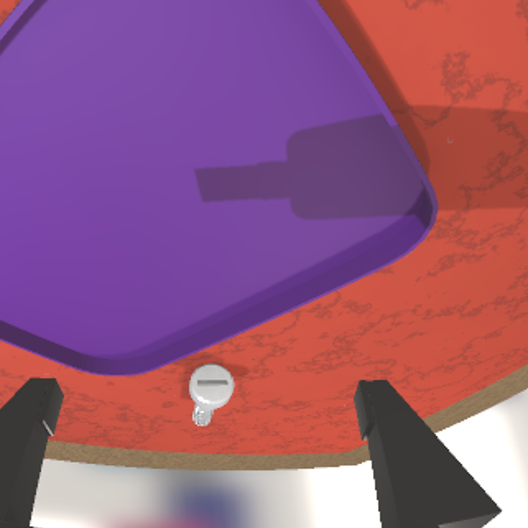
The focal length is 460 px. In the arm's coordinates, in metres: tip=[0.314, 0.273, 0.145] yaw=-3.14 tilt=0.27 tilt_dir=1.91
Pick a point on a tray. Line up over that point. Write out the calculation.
Tray: at (153, 153)
Where the gripper would land: (191, 163)
Offset right in the image ≈ -0.017 m
Offset up in the image ≈ 0.008 m
Image right, in the arm's axes = (cos(yaw), sin(yaw)) = (cos(-3.14), sin(-3.14)) = (-1.000, -0.002)
Image up, in the arm's axes = (-sin(yaw), cos(yaw)) = (0.002, -1.000)
Move = offset right × image right + offset up × image up = -0.017 × (-1.000, -0.002) + 0.008 × (0.002, -1.000) = (0.017, -0.008) m
New position = tip + move = (0.314, 0.273) + (0.017, -0.008) = (0.331, 0.265) m
Length of the move = √(0.017² + (-0.008)²) = 0.019 m
Lined up already (within 0.02 m)? 0.019 < 0.02, so yes
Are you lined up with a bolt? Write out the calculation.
Bolt: at (209, 390)
Where the gripper would land: (191, 163)
Offset right in the image ≈ -0.005 m (as if seen from straight overhead; perspective puts the point's pixel right of the landing spot)
Offset up in the image ≈ -0.229 m
Image right, in the arm's axes = (cos(yaw), sin(yaw)) = (cos(-3.14), sin(-3.14)) = (-1.000, -0.002)
Image up, in the arm's axes = (-sin(yaw), cos(yaw)) = (0.002, -1.000)
Move = offset right × image right + offset up × image up = -0.005 × (-1.000, -0.002) + (-0.229) × (0.002, -1.000) = (0.005, 0.229) m
New position = tip + move = (0.314, 0.273) + (0.005, 0.229) = (0.319, 0.502) m
Length of the move = √(0.005² + 0.229²) = 0.229 m
Lined up (within 0.02 m)? 0.229 ≥ 0.02, so no
